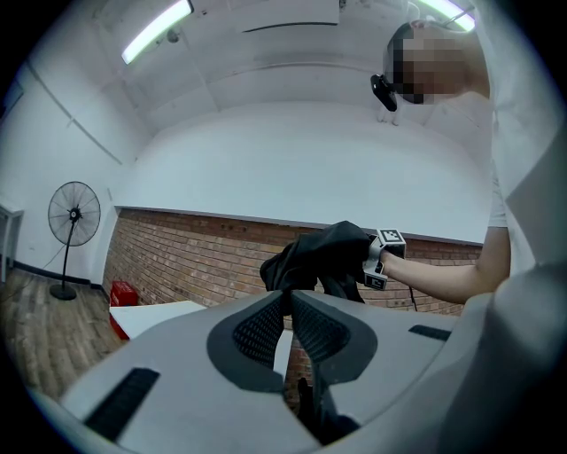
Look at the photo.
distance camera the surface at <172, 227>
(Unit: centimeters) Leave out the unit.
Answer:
108.4
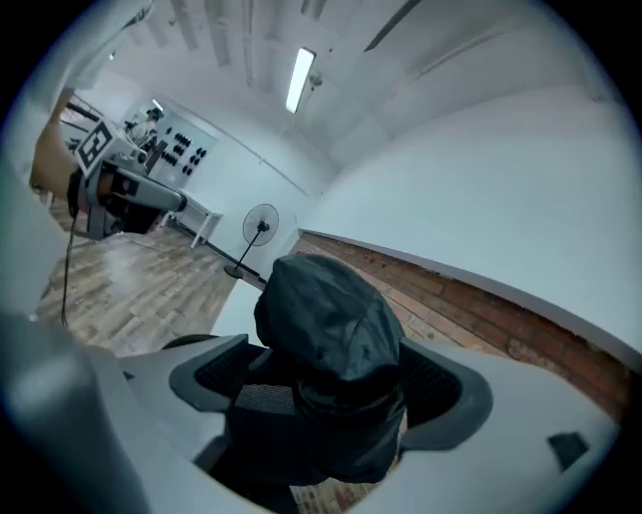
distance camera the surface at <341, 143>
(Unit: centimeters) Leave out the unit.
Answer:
227.2
